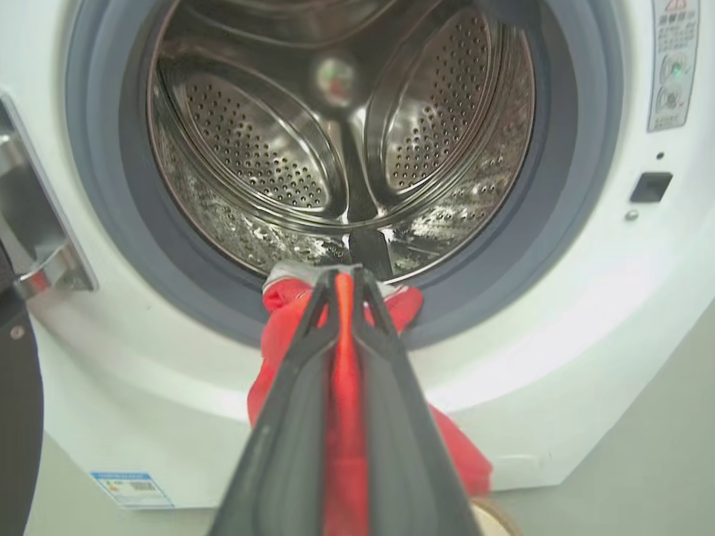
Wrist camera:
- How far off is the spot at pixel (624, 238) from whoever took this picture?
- It's 10.8 inches away.
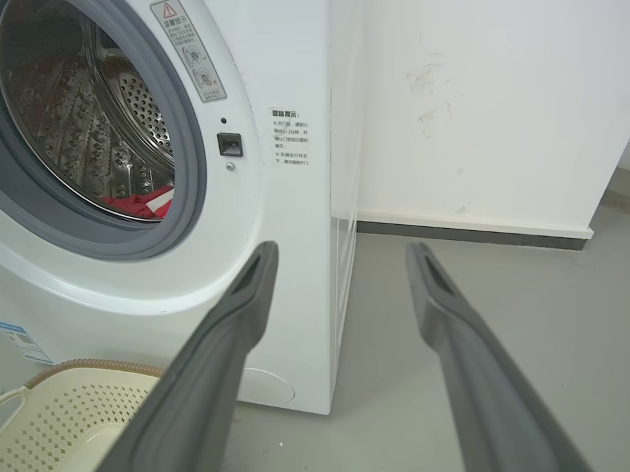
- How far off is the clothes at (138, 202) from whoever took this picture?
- It's 23.0 inches away.
